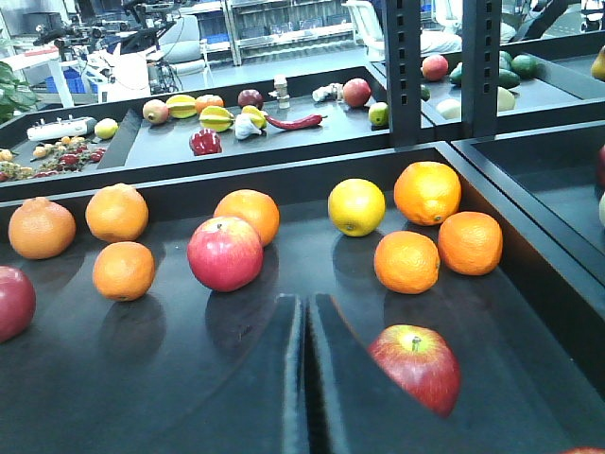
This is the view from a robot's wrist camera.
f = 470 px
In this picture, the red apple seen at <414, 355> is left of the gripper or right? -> right
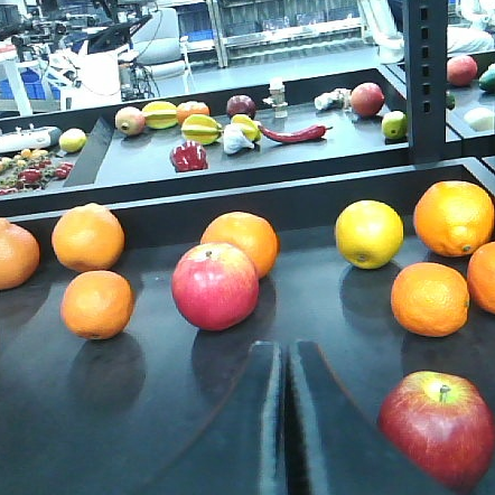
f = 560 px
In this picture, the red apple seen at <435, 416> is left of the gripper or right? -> right
